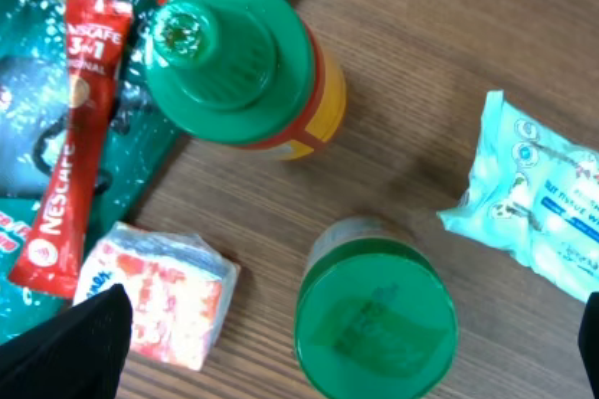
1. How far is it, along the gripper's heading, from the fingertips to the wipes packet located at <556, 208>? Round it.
5 inches
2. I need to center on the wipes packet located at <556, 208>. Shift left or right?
Right
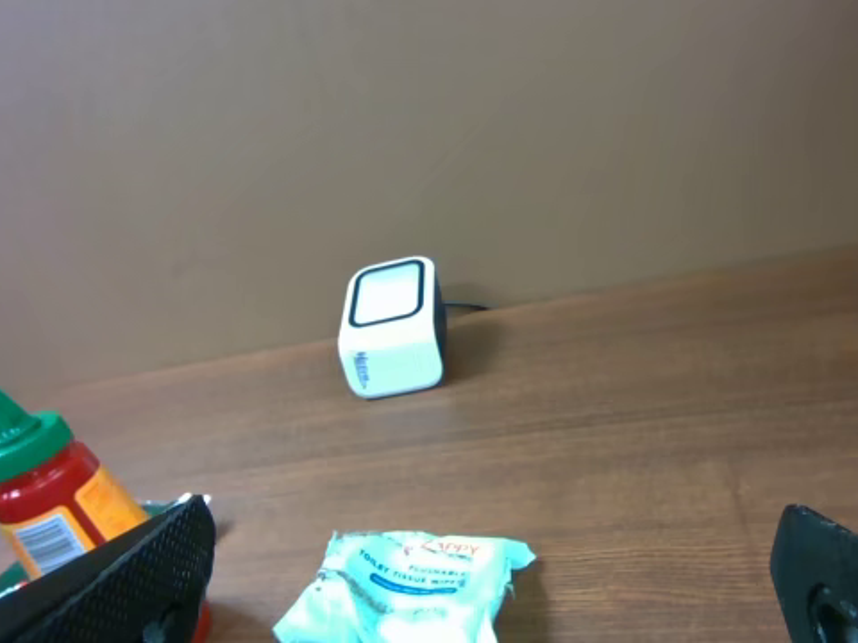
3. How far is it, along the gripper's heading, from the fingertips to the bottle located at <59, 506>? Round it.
5 inches
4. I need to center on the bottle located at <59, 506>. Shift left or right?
Left
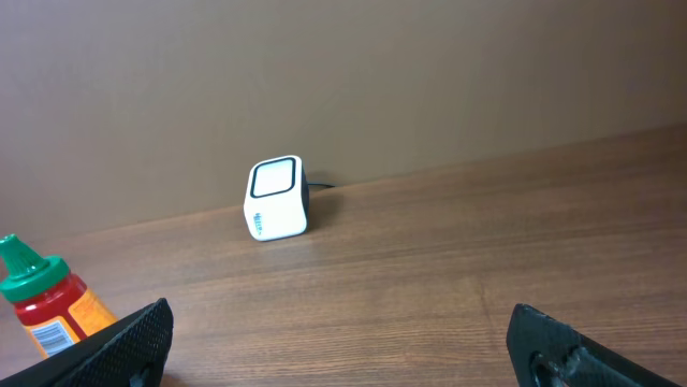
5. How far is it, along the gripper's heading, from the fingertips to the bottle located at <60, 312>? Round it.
5 inches
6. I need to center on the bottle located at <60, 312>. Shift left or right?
Left
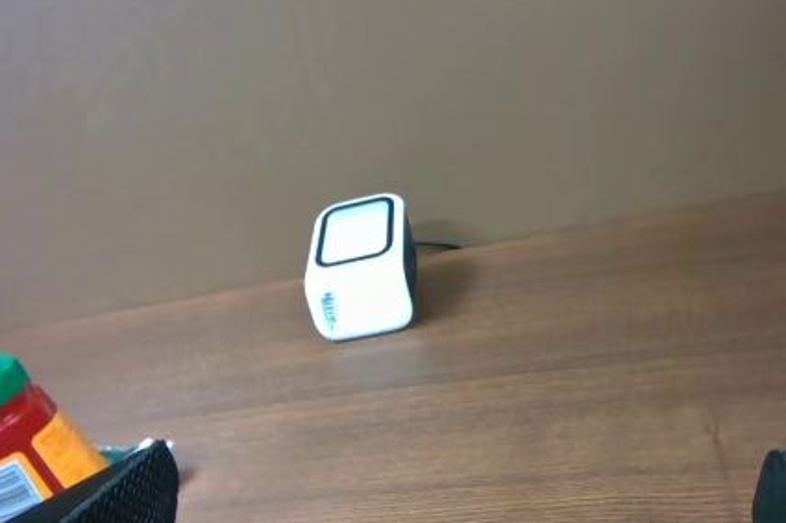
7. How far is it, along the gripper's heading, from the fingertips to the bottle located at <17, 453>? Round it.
5 inches
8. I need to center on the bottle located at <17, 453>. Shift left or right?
Left
